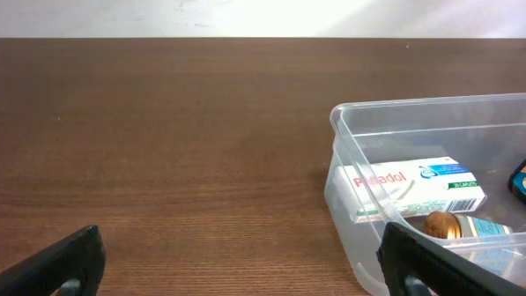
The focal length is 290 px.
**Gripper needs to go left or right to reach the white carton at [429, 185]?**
right

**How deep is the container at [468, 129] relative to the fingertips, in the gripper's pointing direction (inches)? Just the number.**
7.1

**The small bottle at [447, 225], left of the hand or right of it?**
right

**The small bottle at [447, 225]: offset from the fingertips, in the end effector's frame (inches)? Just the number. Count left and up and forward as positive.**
[-6.3, -3.5, 3.9]

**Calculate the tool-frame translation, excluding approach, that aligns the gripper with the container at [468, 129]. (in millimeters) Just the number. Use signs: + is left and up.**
[-216, -41]

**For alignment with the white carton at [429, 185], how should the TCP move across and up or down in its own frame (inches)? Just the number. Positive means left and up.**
[-6.6, -3.1]

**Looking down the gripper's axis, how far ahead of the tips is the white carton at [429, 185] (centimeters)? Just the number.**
14.2

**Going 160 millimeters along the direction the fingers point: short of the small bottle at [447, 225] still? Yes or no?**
no

